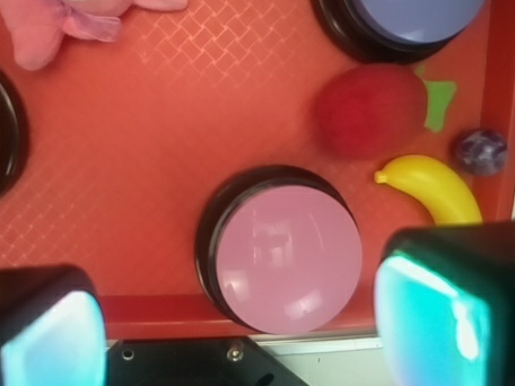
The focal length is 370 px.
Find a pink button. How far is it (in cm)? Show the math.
Position in the image: (285, 256)
Edges: (278, 166), (278, 333)
Apparent size = 333 - 166 = 167 px
Actual size: about 8.0 cm
Distance from the camera = focal length * actual size / apparent size = 370 * 8.0 / 167 = 17.7 cm
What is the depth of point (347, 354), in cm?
23.0
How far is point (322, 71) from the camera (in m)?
0.20
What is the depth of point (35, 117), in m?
0.18
